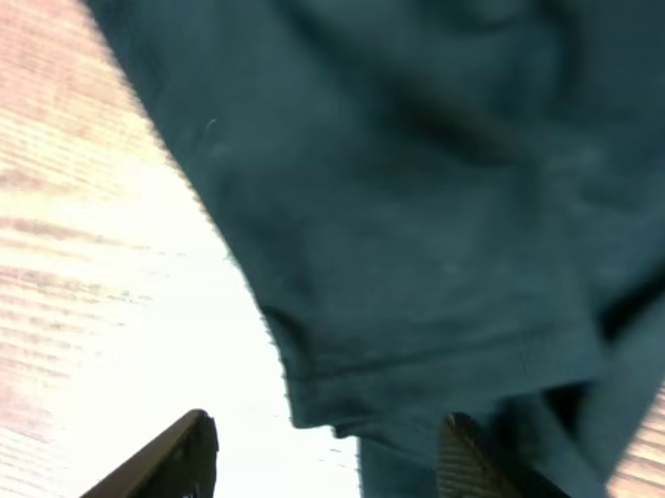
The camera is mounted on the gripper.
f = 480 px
### How much reach is still needed along the approach axis to get level with the dark cloth at (481, 168)?
A: 19 cm
B: 10 cm
B

### In the wrist-mounted camera's picture, how far above or below the tool's aim does the dark cloth at (481, 168) appear?
A: 3 cm up
B: 3 cm down
A

### What's the horizontal offset of the dark cloth at (481, 168) from the tool tip in this view?
A: 6 cm right
B: 6 cm left
A

